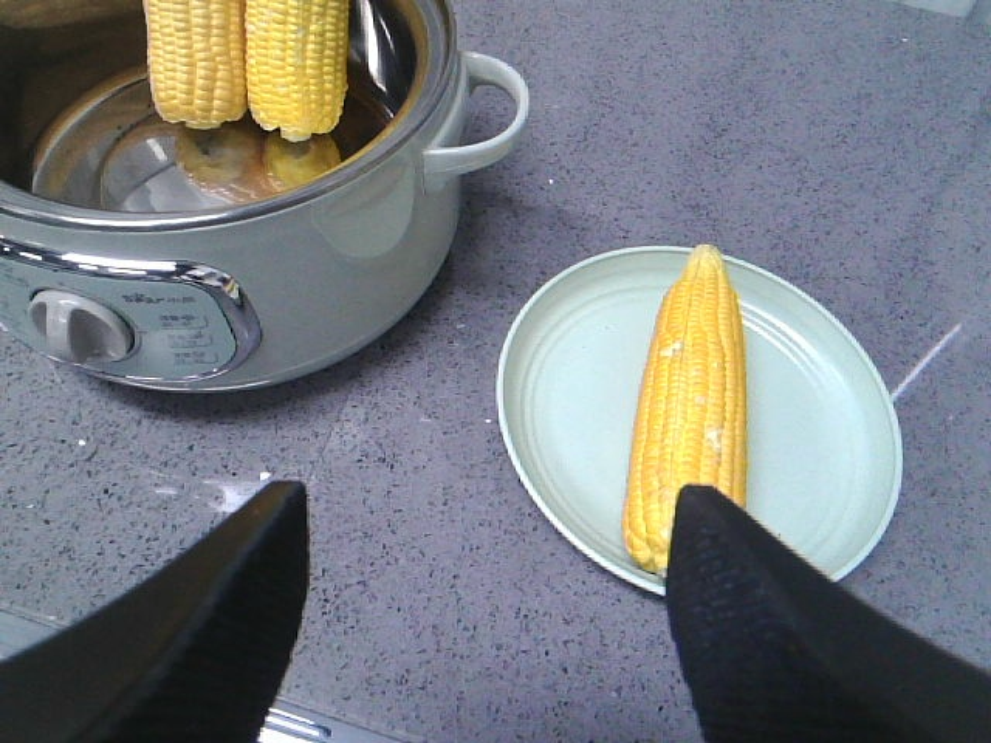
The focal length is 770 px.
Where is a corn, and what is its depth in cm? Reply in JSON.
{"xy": [689, 432], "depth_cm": 34.3}
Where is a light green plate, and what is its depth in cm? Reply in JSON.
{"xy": [824, 483], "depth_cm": 37.4}
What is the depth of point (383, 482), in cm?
37.3
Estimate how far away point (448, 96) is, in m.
0.332
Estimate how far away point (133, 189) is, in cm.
42.3
